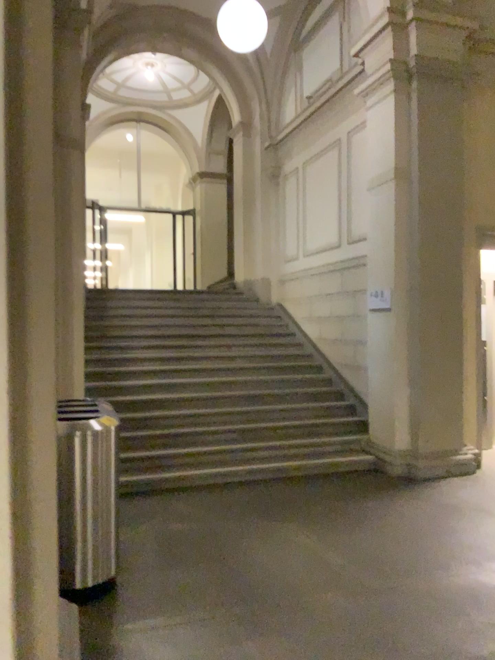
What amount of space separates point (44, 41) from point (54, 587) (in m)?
2.07

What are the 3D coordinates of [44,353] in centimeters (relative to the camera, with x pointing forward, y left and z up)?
(208, 77, -9)

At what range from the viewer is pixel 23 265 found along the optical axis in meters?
2.06

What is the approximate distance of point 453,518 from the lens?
4430 mm

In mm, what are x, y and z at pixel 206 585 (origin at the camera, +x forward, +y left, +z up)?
(3311, 253, -1538)

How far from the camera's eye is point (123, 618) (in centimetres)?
294

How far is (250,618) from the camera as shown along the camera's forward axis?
2920 millimetres

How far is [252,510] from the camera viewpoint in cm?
465

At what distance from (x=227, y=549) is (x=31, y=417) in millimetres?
2234

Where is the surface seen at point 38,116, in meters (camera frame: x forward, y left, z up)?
(2.08, 0.79, 0.80)

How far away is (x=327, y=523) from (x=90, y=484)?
2036 millimetres

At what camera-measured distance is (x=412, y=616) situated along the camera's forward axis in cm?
295

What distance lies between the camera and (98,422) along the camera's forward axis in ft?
10.6

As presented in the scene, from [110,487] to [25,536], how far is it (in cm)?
118

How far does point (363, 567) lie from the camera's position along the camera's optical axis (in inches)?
139

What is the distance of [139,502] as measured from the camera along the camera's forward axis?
16.1 feet
